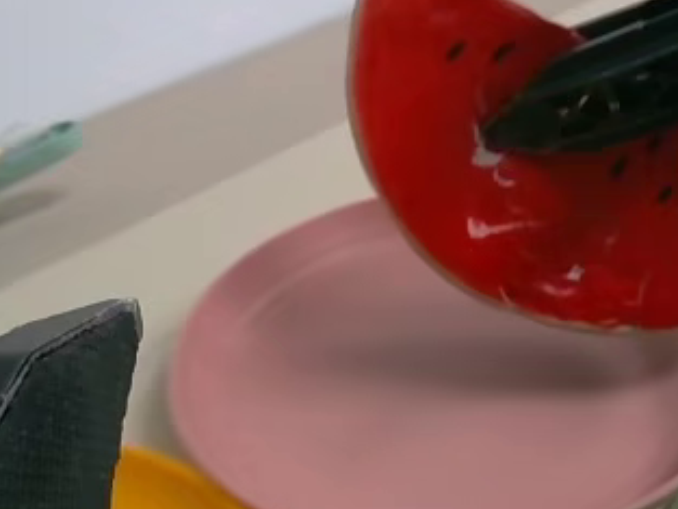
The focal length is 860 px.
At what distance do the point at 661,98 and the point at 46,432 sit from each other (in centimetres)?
18.8

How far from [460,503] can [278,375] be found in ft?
0.306

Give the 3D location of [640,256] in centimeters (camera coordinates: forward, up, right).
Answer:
(25.6, -0.1, 9.1)

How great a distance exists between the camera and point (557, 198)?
25.0 centimetres

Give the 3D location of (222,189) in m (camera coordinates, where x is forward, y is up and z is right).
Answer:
(0.493, 0.037, -0.066)

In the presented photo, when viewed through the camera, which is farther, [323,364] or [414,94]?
[323,364]

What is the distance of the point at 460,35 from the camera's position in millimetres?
234

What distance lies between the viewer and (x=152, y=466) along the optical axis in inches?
10.56

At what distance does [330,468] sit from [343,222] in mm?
139

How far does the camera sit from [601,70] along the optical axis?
0.219 meters

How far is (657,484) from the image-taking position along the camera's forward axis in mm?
239

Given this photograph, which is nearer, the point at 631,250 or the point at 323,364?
the point at 631,250

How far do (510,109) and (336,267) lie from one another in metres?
0.150

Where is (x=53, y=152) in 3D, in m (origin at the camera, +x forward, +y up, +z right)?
(0.506, 0.060, -0.168)

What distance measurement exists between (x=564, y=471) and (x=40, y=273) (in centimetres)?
29.3

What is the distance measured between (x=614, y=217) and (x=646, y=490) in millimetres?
79

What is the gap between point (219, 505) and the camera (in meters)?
0.249

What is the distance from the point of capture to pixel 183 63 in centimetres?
67.5

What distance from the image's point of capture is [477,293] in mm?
263

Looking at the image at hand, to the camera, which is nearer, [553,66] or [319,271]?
[553,66]

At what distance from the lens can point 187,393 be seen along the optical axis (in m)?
0.300
